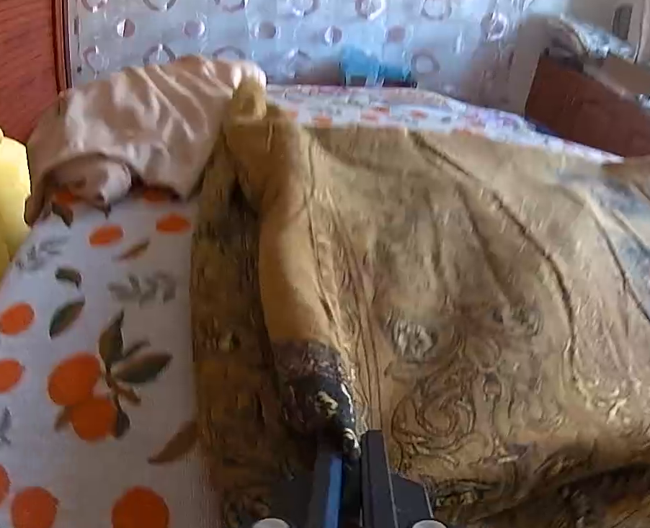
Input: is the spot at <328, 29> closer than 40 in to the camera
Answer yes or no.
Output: No.
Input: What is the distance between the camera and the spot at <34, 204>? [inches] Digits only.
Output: 10.2
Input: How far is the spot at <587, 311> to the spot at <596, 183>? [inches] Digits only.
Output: 9.0
